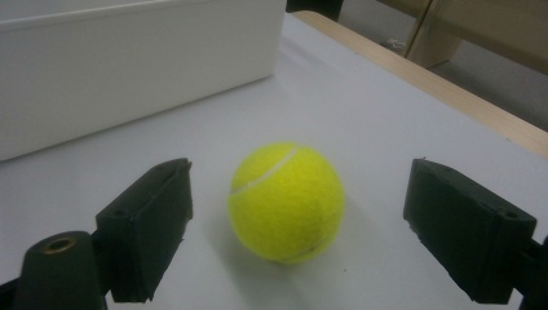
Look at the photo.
| the spot at (75, 65) depth (from camera) | 187 mm. |
| can see the ball | Yes. |
